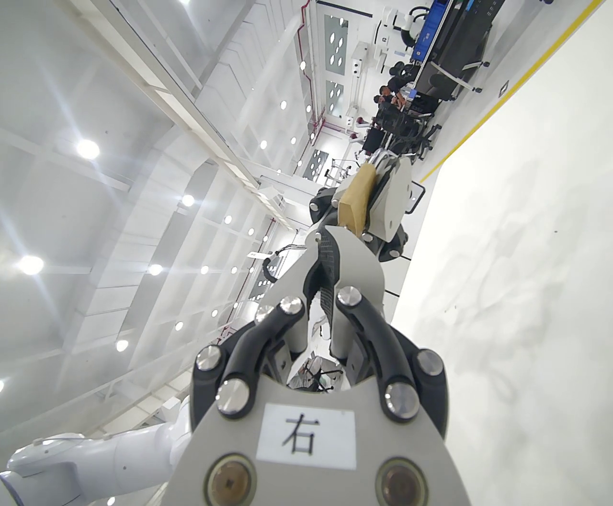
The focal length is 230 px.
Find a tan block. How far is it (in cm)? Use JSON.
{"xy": [356, 201], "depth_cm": 13.4}
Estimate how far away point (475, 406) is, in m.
0.208
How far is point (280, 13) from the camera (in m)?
3.817
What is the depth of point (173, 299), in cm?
434.8
